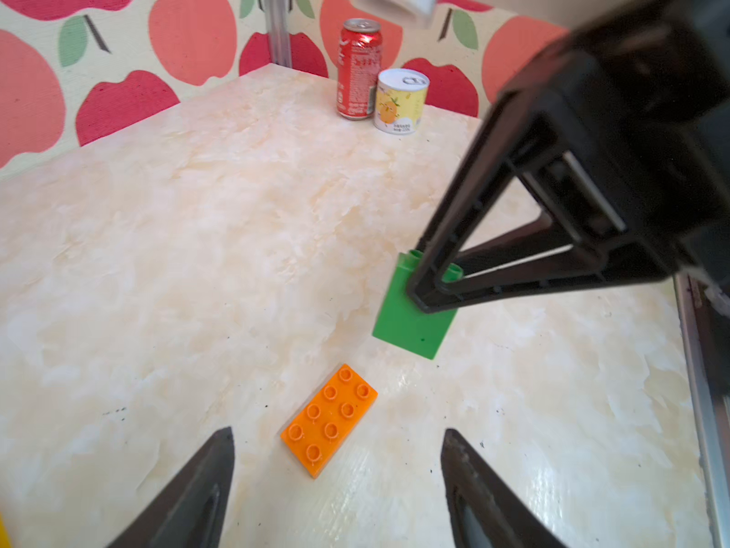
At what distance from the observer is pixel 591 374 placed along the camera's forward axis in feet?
0.84

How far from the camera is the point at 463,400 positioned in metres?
0.23

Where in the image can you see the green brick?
(410, 318)

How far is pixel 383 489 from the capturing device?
0.19 meters

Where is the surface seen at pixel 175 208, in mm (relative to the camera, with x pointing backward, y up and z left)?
(-332, 70, 219)

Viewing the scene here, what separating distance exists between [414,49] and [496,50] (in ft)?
0.47

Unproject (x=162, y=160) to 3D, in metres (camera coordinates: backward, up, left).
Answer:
(-0.391, 0.146, 0.278)

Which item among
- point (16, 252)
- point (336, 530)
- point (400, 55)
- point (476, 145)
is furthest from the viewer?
point (400, 55)

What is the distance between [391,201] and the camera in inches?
14.62

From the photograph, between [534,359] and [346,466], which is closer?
[346,466]

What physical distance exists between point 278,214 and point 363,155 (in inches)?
6.42

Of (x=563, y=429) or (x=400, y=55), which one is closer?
(x=563, y=429)

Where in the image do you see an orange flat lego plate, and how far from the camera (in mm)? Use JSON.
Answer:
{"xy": [329, 420], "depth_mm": 202}

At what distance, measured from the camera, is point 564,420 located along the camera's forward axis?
23.0 centimetres

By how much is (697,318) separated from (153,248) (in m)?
0.51

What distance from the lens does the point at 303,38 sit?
26.16 inches

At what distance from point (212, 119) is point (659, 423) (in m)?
0.61

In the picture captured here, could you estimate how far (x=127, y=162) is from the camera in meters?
0.38

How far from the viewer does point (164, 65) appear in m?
0.49
